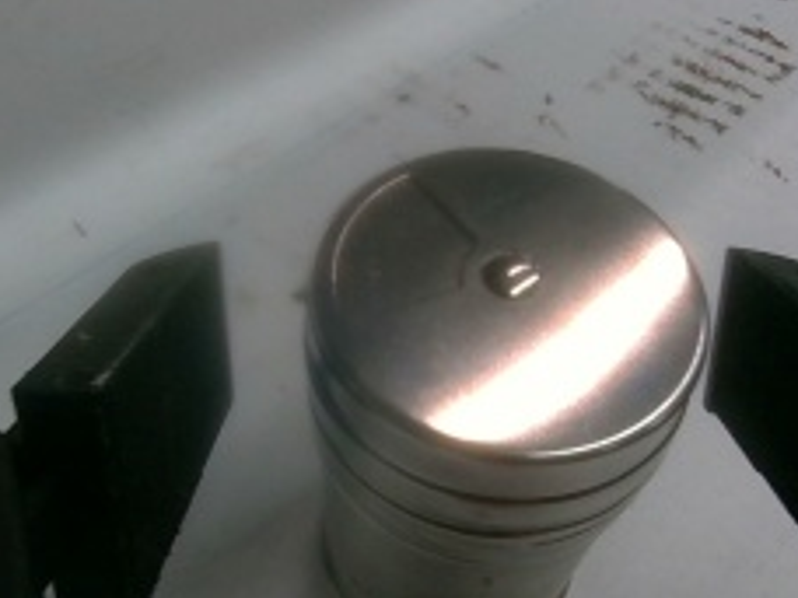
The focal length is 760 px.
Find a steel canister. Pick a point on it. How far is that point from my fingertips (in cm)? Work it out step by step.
Where the fingertips would meet: pixel (461, 320), depth ≈ 11.4 cm
Steel canister: pixel (512, 323), depth ≈ 7.2 cm
Ahead = object depth − fingertip depth = 7.2 − 11.4 = -4.2 cm
Right of the fingertips ≈ 0.1 cm
Down from the fingertips ≈ -0.2 cm
Total distance = √(ahead² + right² + down²) = √((-4.2)² + 0.1² + (-0.2)²) = 4.2 cm
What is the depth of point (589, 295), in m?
0.075
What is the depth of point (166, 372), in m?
0.083
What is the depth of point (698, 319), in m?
0.075
